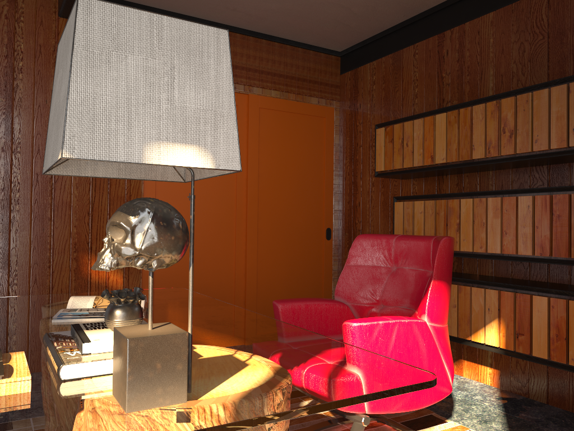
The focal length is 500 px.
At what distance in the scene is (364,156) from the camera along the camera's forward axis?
4240mm

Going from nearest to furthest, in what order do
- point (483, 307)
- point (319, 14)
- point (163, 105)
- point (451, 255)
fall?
point (163, 105), point (451, 255), point (483, 307), point (319, 14)

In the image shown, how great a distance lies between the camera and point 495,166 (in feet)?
9.60

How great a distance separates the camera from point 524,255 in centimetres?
261

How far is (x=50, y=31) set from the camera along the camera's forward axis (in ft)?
10.9

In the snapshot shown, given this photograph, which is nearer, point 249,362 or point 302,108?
point 249,362

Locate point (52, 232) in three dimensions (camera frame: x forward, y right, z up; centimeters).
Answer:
(330, -156, -11)

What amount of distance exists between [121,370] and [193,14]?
11.0 ft

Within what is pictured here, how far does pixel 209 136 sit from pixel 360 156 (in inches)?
137

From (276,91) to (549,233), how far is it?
2.50m

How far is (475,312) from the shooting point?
2863 millimetres

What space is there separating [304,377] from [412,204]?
7.65 feet

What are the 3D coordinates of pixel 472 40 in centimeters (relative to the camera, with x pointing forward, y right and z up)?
(331, 123, 117)

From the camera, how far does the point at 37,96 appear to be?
3263mm

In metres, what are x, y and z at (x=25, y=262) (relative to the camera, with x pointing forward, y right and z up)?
(3.22, -1.69, -0.30)

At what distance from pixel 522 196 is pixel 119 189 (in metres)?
2.60

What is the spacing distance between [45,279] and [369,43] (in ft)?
10.2

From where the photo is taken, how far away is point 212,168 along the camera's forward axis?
3.00ft

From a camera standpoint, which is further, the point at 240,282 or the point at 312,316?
the point at 240,282

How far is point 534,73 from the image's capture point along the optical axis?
292 cm

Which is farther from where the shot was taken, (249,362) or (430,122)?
(430,122)

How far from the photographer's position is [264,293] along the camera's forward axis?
13.6 feet

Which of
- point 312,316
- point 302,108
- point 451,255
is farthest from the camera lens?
point 302,108
